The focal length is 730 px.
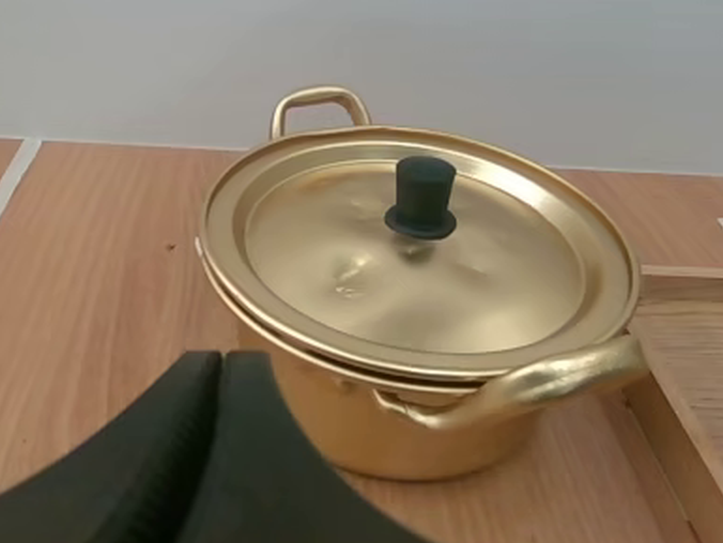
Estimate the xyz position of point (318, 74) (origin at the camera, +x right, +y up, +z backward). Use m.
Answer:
(-0.028, 0.126, -0.458)

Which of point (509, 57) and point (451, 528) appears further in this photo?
point (509, 57)

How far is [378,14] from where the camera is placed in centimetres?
43.8

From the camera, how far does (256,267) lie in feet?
0.871

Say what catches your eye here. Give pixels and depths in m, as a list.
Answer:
- black knob (423, 196): 0.275 m
- pot (415, 318): 0.251 m

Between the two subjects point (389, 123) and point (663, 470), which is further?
point (389, 123)

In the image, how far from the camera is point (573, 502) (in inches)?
11.29

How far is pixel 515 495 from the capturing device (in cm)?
28.6

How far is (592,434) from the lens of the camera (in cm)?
31.6

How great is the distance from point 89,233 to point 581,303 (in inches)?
10.13

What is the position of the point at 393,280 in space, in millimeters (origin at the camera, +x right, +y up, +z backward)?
(11, -3, -263)

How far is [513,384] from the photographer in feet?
0.694

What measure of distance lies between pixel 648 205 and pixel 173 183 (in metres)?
0.304

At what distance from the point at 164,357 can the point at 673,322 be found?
243mm

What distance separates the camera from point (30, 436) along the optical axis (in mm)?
277

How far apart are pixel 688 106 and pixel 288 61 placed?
269 mm

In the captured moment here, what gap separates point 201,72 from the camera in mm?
449

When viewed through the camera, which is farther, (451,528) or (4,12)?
(4,12)
